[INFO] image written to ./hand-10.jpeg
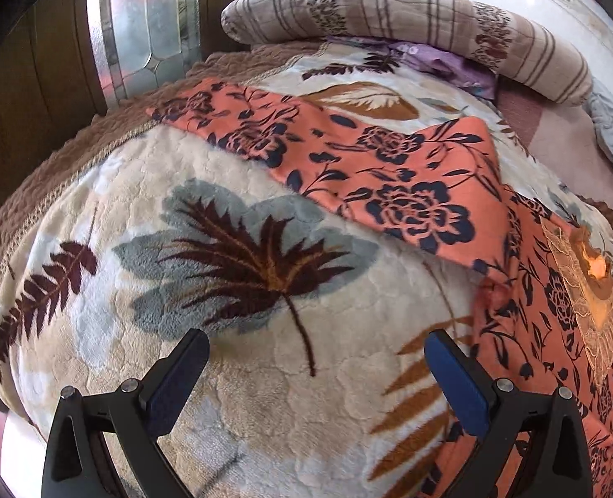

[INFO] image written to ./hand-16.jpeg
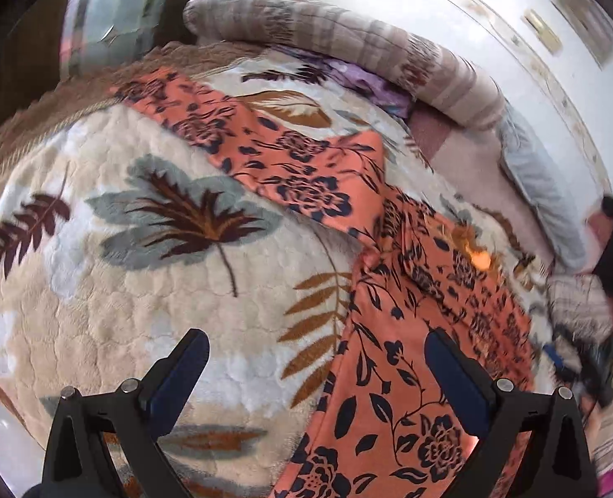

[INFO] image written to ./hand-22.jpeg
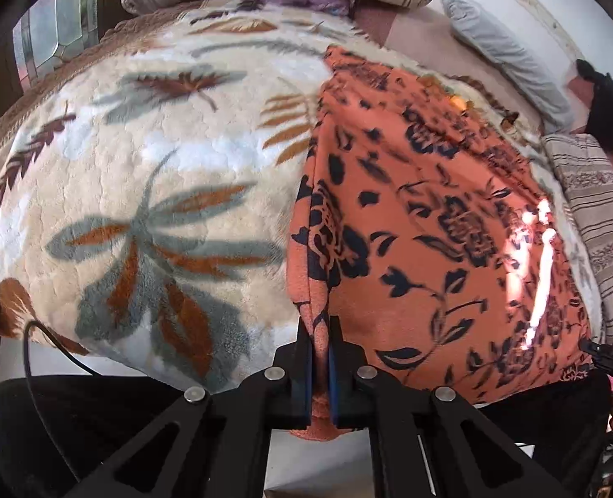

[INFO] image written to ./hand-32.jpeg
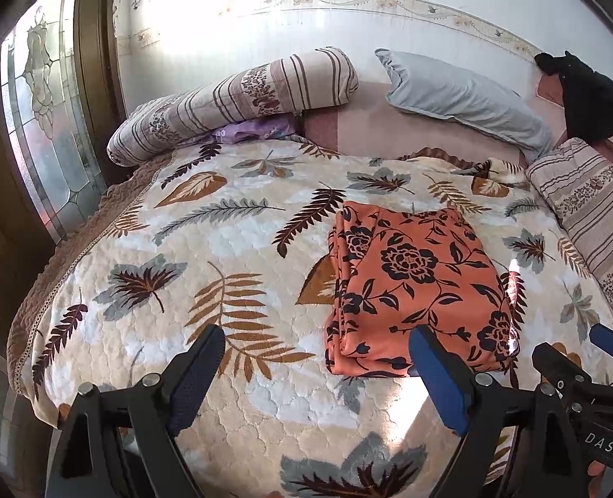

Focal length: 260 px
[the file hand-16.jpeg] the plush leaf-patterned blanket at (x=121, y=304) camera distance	0.129 m
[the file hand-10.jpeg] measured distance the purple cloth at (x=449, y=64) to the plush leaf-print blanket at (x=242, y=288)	0.474 m
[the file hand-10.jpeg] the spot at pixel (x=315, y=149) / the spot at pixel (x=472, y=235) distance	0.142 m
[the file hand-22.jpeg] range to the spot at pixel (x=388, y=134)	0.218 m
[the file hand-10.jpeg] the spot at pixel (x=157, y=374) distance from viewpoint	0.069 m
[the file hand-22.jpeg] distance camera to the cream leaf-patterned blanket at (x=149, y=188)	0.135 m
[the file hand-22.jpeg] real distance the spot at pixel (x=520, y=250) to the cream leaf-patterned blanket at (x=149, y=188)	0.343 m
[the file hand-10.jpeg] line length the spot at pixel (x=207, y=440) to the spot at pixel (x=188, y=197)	0.154 m
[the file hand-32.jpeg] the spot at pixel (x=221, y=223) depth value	0.431 m
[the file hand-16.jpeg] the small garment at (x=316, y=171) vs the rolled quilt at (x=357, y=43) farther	The rolled quilt
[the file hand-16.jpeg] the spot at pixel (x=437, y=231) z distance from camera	0.347 m
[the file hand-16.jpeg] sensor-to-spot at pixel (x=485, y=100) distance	0.347 m
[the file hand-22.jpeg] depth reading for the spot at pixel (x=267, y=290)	0.132 m
